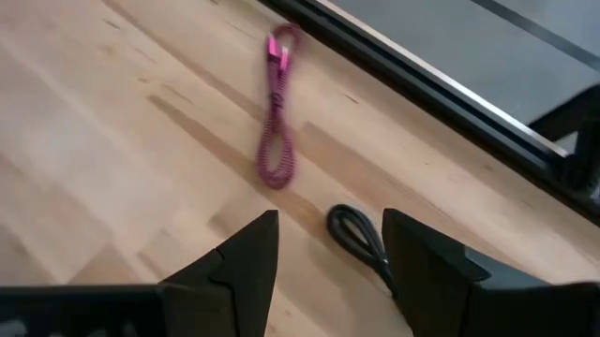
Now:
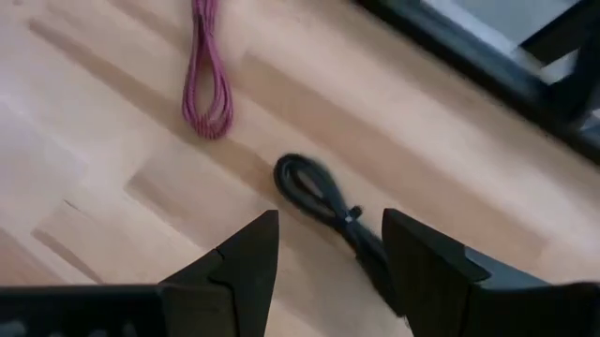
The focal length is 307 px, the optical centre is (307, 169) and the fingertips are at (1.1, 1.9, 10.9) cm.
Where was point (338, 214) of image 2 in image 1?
[379, 258]
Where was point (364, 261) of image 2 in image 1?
[396, 298]
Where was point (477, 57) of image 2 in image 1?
[495, 135]
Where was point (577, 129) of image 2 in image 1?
[587, 197]
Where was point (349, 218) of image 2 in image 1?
[386, 260]
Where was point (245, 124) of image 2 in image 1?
[304, 179]
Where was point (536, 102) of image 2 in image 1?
[547, 174]
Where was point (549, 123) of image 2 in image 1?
[560, 191]
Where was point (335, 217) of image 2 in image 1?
[375, 259]
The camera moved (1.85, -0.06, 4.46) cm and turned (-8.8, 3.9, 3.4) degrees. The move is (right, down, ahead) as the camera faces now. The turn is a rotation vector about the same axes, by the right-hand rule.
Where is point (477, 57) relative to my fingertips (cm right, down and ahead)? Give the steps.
Same point in image 1: (495, 135)
Lens distortion: small
With the camera's turn undone = (495, 135) rotated by (8.8, -3.9, -3.4) degrees = (469, 78)
Shift in y = 78 - 57 = 21 px
Pixels from centre = 78 - 169 = -91 px
Depth = (focal length * move down - pixels from centre * move ahead) / shift = (307 * (-0.06) - (-91) * 4.46) / 21 = (-18.42 - (-405.86)) / 21 = 387.44 / 21 = 18.4 cm
Right of the camera ≈ 10.3 cm
Down from the camera ≈ -6.8 cm
Offset = (right, down, depth) - fingertips = (10.3, -6.8, 18.4) - (1.1, 1.9, 10.9) = (9.2, -8.7, 7.5) cm
If I closed now, would that point be between the fingertips? no
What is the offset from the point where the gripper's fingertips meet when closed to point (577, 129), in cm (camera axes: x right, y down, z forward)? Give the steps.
Same point in image 1: (587, 197)
Lens distortion: small
With the camera's turn undone = (587, 197) rotated by (8.8, -3.9, -3.4) degrees = (551, 134)
Shift in x = 551 - 577 = -26 px
Pixels from centre = 551 - 307 = 244 px
Depth = (focal length * move right - pixels from centre * move ahead) / shift = (307 * 1.85 - 244 * 4.46) / (-26) = (567.95 - 1088.24) / (-26) = -520.29 / (-26) = 20.0 cm
Right of the camera ≈ 17.8 cm
Down from the camera ≈ -2.7 cm
Offset = (right, down, depth) - fingertips = (17.8, -2.7, 20.0) - (1.1, 1.9, 10.9) = (16.7, -4.6, 9.1) cm
If I closed now, would that point be between the fingertips? no
